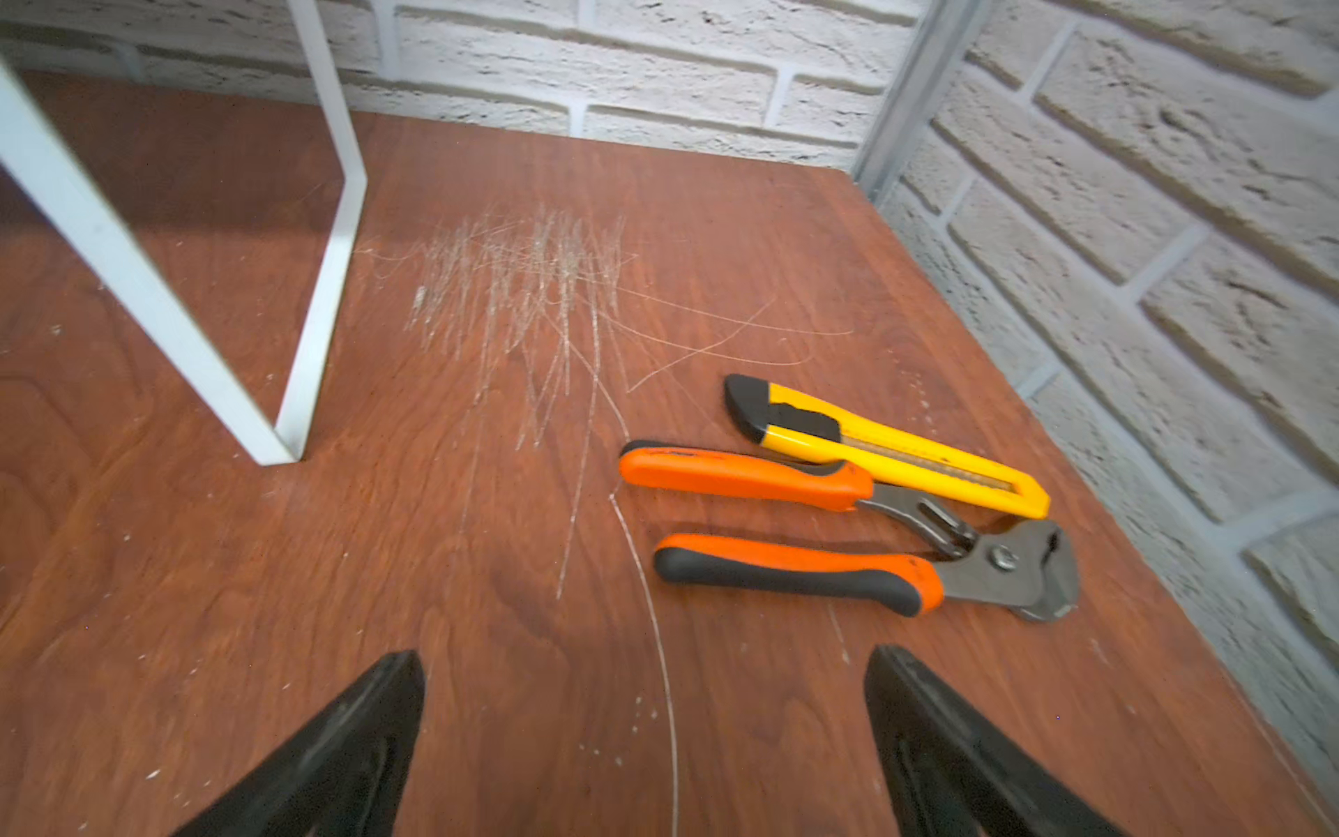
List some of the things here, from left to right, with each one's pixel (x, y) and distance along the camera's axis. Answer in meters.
yellow utility knife: [793, 423]; 0.217 m
white metal frame: [944, 33]; 0.373 m
orange pliers: [1029, 569]; 0.200 m

